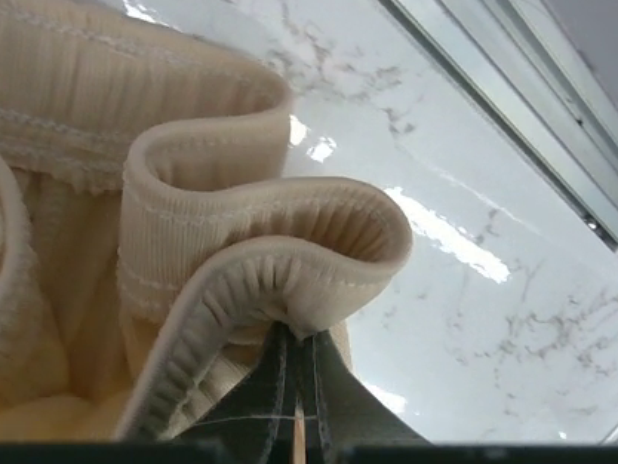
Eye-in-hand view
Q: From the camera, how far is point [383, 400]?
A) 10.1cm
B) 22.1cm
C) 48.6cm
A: B
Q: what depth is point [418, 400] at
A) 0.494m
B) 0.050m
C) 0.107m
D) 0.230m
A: D
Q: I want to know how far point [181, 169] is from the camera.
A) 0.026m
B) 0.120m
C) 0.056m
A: B
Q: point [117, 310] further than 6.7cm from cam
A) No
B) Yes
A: B
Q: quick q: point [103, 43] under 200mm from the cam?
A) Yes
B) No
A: A
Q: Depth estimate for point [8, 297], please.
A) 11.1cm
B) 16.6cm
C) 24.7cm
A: A
